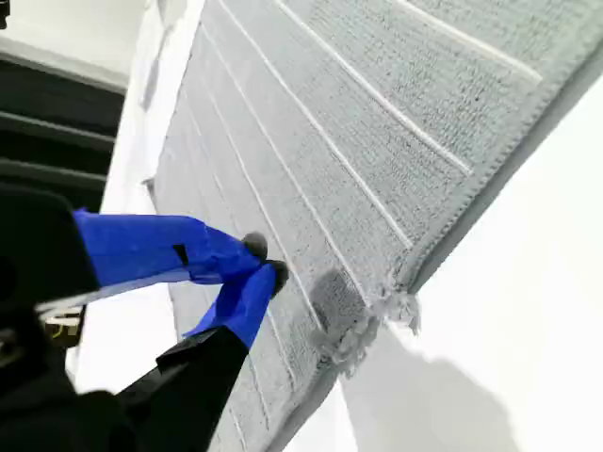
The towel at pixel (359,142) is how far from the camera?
5.8 in
